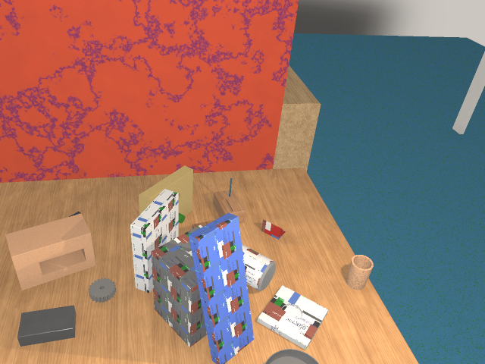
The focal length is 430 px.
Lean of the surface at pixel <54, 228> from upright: 90 degrees
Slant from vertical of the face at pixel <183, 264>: 90 degrees
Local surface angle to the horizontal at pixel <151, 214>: 0 degrees
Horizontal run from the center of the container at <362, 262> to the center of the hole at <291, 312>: 177 mm
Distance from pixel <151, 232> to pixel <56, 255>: 206 mm
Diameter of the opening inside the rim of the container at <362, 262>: 37 mm
